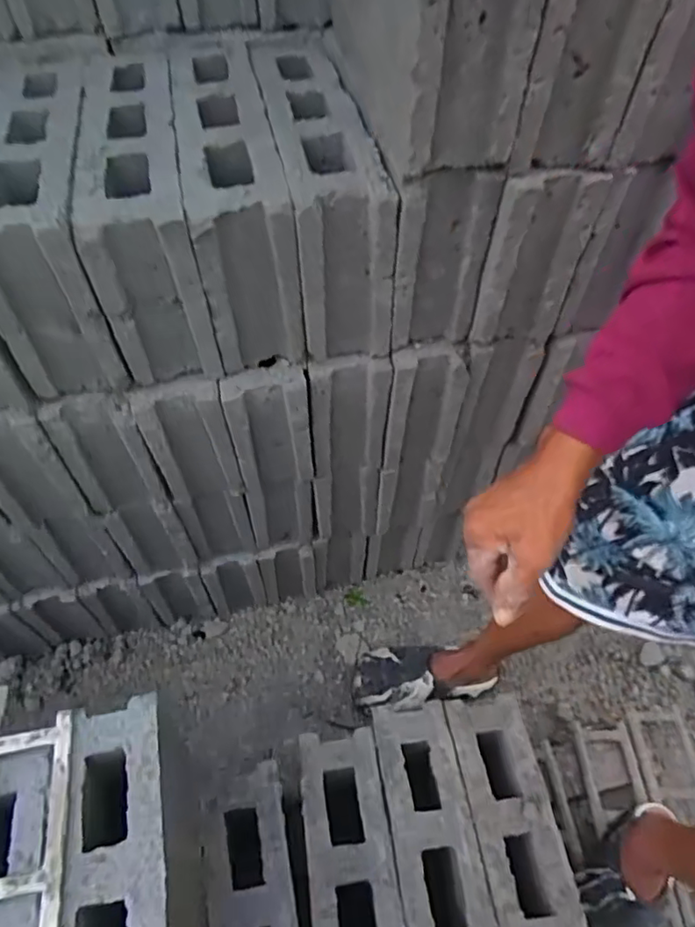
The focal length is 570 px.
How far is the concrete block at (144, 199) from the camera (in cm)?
65.6
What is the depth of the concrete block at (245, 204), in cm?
67.1
